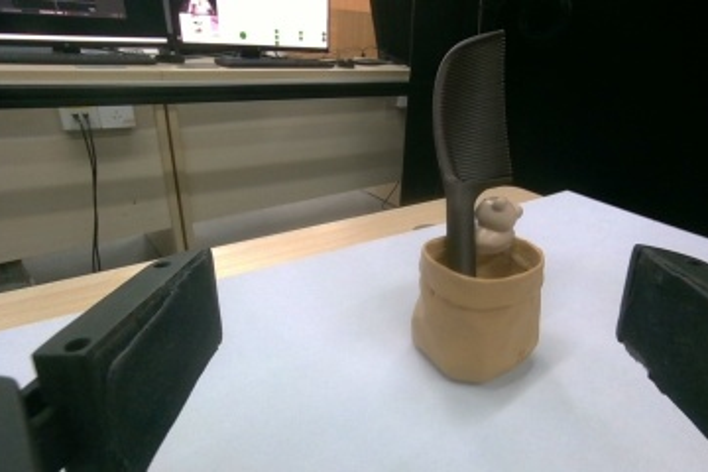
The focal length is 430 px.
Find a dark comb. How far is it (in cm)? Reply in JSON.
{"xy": [471, 126], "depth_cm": 27.6}
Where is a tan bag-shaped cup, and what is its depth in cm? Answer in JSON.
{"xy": [476, 313], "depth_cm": 23.9}
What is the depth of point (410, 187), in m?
1.470
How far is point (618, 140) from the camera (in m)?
0.964
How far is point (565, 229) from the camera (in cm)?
49.9
